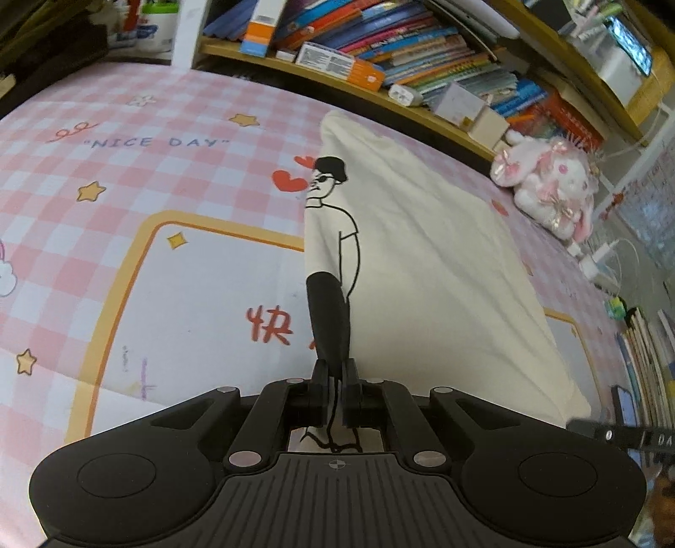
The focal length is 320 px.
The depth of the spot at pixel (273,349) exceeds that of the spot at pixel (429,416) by 8.1 cm.
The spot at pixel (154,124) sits 25.3 cm from the camera.
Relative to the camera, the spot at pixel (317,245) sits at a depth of 21.0 cm.
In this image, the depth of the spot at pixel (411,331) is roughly 18.8 cm.
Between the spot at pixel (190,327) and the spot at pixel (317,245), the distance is 9.9 cm.
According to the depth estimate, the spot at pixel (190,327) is 15.6 cm from the camera.
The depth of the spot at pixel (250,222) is 22.0 cm.
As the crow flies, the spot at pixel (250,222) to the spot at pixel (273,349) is 10.0 cm.
